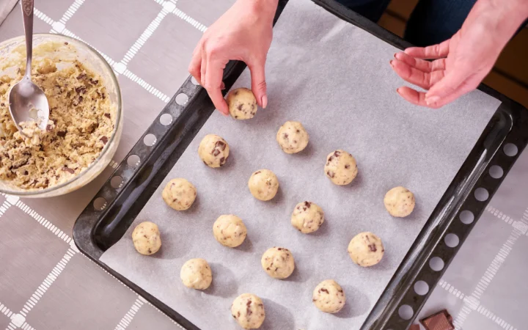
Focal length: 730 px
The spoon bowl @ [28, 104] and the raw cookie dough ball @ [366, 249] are 403 mm apart.
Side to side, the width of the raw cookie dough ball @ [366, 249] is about 39 mm.
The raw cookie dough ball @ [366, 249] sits 788 mm from the camera.
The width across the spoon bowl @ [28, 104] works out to 44 mm.
